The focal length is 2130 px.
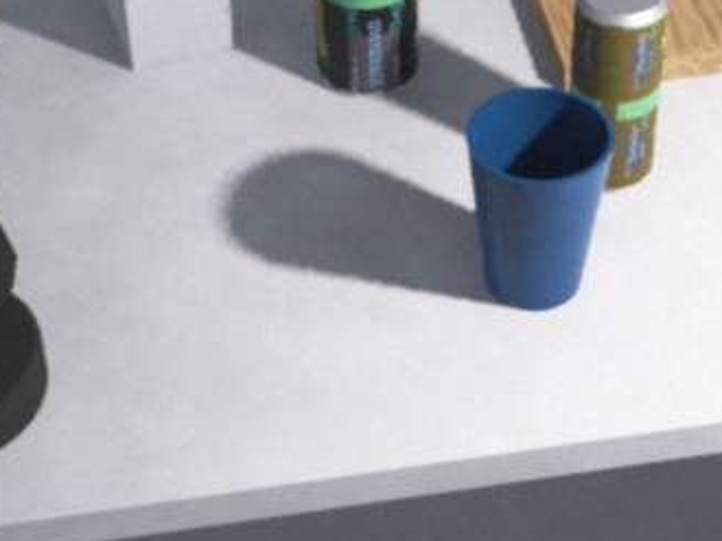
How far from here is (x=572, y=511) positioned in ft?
6.75

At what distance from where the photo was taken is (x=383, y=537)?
6.688ft

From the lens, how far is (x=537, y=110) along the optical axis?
121.3 cm

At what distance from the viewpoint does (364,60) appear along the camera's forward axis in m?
1.35

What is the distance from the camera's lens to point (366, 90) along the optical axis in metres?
1.37

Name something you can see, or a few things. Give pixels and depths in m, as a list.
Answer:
- cup (537, 215): 1.169 m

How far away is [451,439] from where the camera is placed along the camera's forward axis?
1.17 meters

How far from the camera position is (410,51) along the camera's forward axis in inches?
53.63
